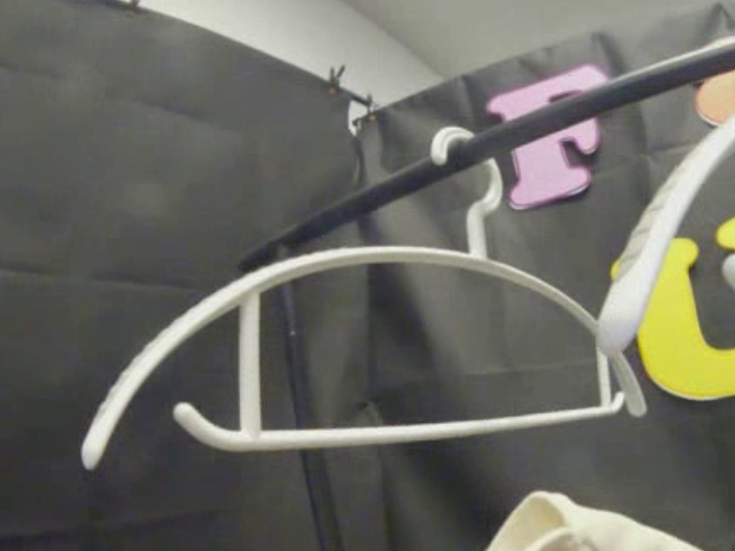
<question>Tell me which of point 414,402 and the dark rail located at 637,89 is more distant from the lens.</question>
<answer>Point 414,402.</answer>
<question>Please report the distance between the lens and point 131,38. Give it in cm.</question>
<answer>96.5 centimetres.</answer>
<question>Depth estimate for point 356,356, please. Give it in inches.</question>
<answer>42.6 inches.</answer>
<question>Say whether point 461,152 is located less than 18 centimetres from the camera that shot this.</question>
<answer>No.</answer>
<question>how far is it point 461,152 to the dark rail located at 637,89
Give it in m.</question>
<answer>0.111 metres.</answer>
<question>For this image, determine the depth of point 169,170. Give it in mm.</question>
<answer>921 millimetres.</answer>
